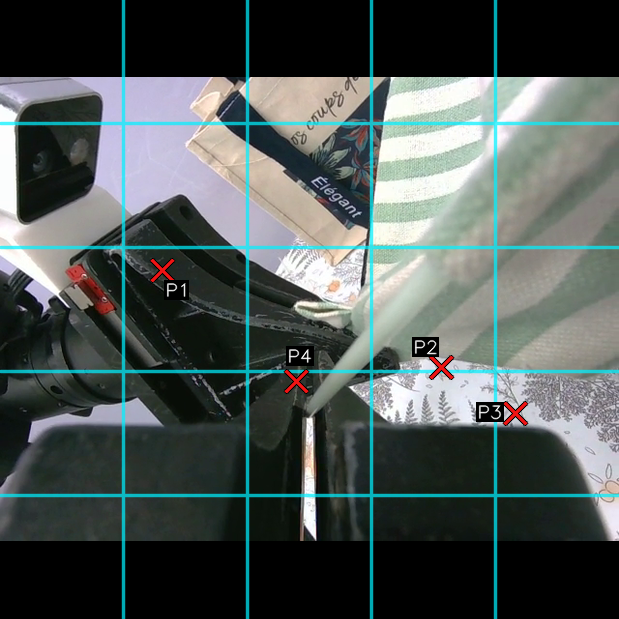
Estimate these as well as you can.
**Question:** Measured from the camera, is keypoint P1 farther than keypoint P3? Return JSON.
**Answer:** {"result": false}

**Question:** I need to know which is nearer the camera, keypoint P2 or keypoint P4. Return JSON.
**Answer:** {"result": "keypoint P4"}

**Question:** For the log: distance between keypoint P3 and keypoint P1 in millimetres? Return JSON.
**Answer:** {"result_mm": 335}

